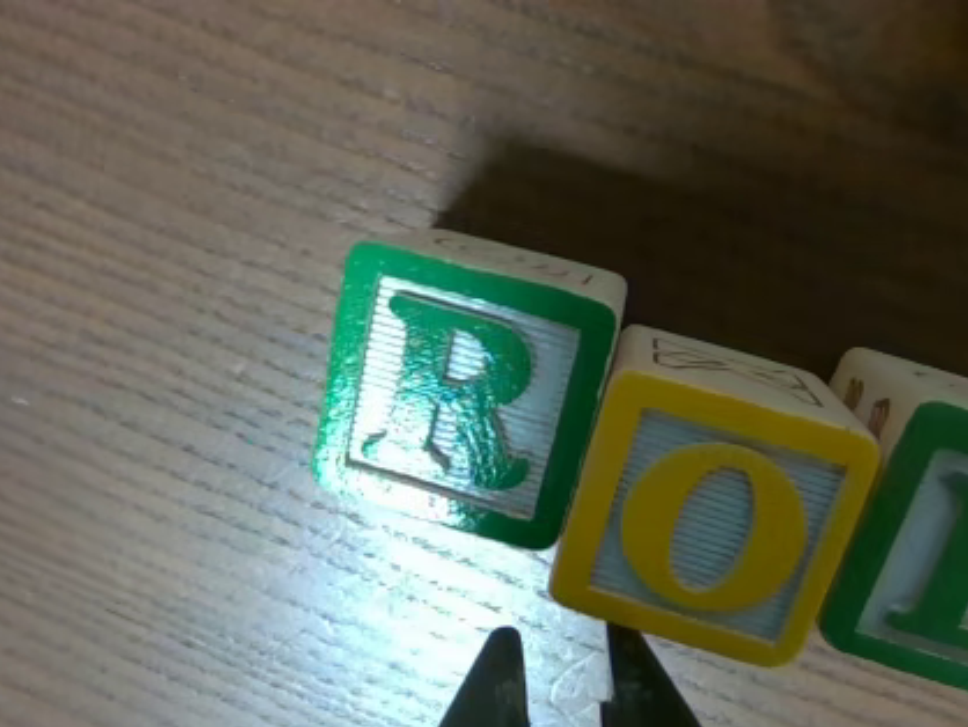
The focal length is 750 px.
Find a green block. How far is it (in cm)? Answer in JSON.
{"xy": [473, 325], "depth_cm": 8.0}
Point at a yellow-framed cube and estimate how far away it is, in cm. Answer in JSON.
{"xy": [730, 459], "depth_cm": 7.9}
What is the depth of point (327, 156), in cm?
10.7
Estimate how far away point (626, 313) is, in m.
0.107
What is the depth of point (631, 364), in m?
0.080
